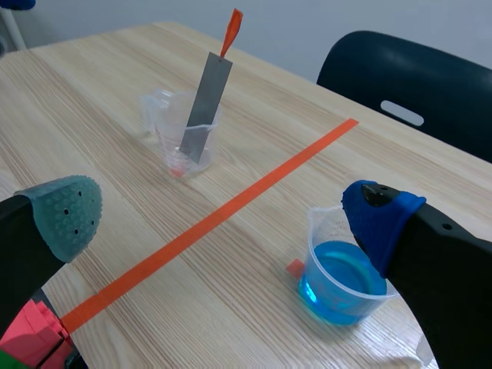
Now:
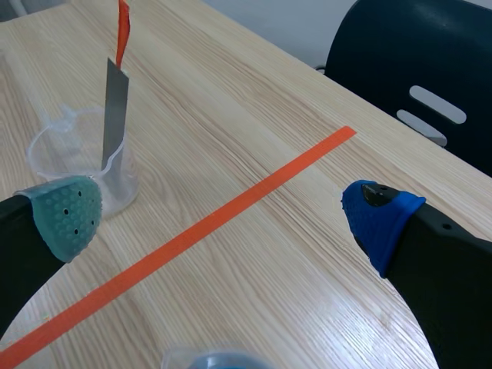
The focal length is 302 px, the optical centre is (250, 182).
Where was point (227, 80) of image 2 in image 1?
[253, 89]
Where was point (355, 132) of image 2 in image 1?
[358, 122]
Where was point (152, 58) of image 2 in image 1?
[186, 74]
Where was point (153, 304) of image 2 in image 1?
[251, 226]
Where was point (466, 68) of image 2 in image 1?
[421, 85]
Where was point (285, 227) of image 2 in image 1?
[330, 177]
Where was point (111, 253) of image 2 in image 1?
[205, 197]
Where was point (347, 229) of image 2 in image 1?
[371, 177]
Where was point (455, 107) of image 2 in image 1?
[415, 113]
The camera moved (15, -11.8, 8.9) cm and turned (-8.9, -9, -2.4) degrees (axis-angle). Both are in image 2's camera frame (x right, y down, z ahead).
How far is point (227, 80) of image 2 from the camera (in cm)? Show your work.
Match in image 1: (253, 89)
Lens distortion: small
Corrected for the turn = (253, 89) rotated by (8.9, 9, 2.4) degrees = (308, 34)
Shift in x = 308 − 227 = 81 px
Pixels from centre = 308 − 250 = 58 px
Depth = (focal length × move right − pixels from centre × move ahead) ÷ shift = (302 × 15 − 58 × 8.9) ÷ 81 = (4530 − 516.2) ÷ 81 = 4013.8 ÷ 81 = 49.6 cm
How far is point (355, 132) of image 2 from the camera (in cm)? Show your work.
Match in image 1: (358, 122)
Lens distortion: small
Corrected for the turn = (358, 122) rotated by (8.9, 9, 2.4) degrees = (426, 71)
Shift in x = 426 − 355 = 71 px
Pixels from centre = 426 − 250 = 176 px
Depth = (focal length × move right − pixels from centre × move ahead) ÷ shift = (302 × 15 − 176 × 8.9) ÷ 71 = (4530 − 1566.4) ÷ 71 = 2963.6 ÷ 71 = 41.7 cm
